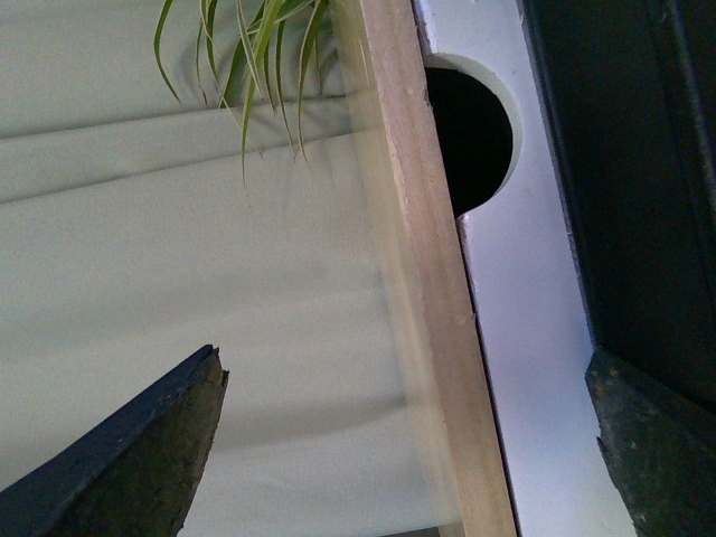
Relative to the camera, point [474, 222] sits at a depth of 3.8 inches.
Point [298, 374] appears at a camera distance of 15.3 inches.
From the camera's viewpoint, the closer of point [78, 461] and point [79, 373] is point [78, 461].
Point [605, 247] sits 3.6 inches from the camera.
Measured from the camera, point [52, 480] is 2.4 inches away.
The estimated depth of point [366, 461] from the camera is 14.5 inches.
